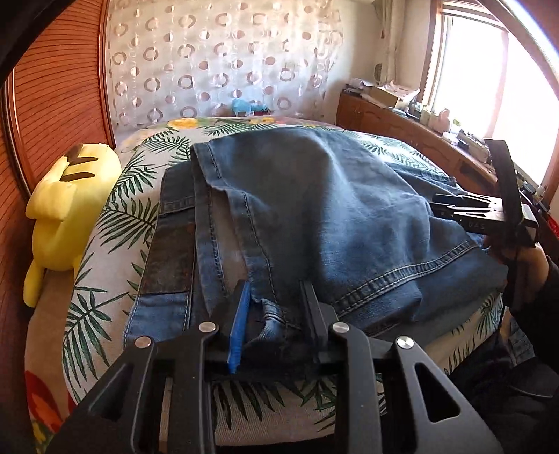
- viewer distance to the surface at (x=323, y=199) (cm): 14
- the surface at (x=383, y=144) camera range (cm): 43
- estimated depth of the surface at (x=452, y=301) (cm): 11
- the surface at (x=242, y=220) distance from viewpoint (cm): 14
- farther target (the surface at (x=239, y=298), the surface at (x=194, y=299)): surface at (x=194, y=299)
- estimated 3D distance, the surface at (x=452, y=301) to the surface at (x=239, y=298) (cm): 15
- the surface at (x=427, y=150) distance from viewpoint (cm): 111
